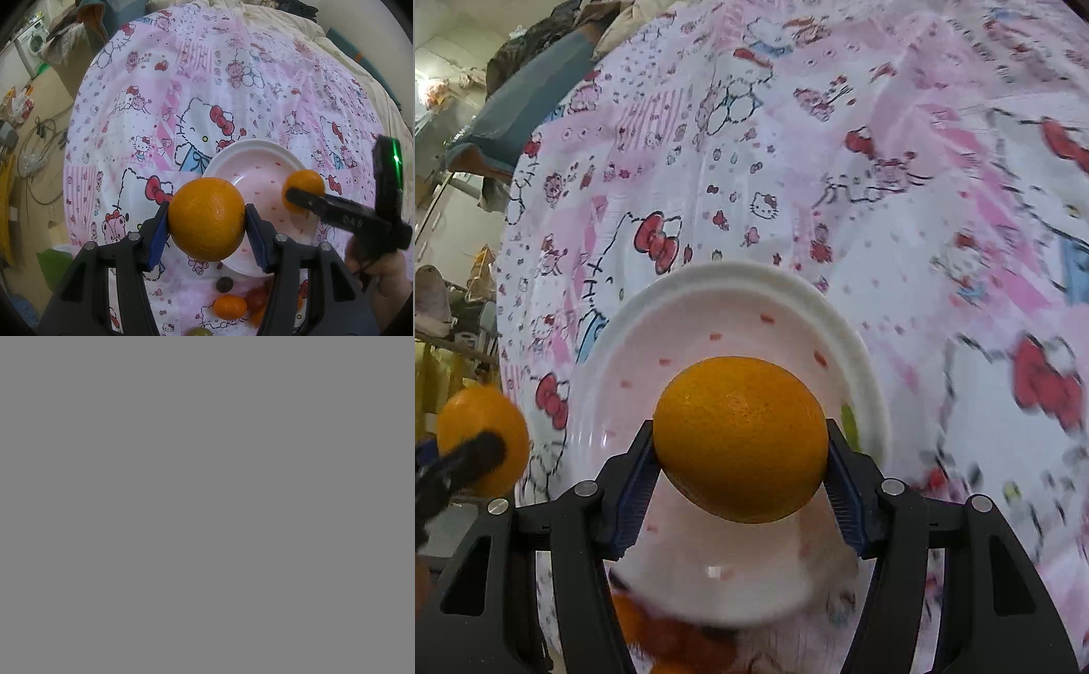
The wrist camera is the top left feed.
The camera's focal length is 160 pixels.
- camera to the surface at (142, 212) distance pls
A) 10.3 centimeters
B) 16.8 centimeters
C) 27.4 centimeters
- B
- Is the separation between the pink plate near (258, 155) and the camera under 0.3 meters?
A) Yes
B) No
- A
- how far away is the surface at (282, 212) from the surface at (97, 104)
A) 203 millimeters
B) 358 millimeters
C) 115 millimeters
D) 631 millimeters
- B
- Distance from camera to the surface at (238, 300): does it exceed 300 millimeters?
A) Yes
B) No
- B
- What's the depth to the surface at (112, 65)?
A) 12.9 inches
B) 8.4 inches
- B
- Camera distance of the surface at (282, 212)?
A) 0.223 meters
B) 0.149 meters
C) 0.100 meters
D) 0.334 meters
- A
